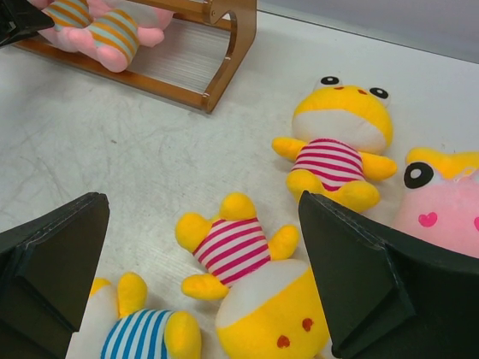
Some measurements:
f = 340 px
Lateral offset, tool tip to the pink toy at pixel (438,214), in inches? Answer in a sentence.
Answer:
Centering the tool tip on the pink toy at pixel (438,214) calls for a sideways translation of 8.0 inches to the right.
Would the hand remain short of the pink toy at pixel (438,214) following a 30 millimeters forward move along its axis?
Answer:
yes
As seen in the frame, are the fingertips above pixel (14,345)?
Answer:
Yes.
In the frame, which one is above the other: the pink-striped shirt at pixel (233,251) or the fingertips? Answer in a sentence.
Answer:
In the frame, the fingertips are above the pink-striped shirt at pixel (233,251).
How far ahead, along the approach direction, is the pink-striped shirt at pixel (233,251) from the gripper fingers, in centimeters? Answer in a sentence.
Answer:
The approach depth from the fingertips to the pink-striped shirt at pixel (233,251) is about 6.5 centimeters.
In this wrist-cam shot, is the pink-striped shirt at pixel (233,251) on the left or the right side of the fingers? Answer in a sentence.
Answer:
To center on the pink-striped shirt at pixel (233,251), the arm must translate right.
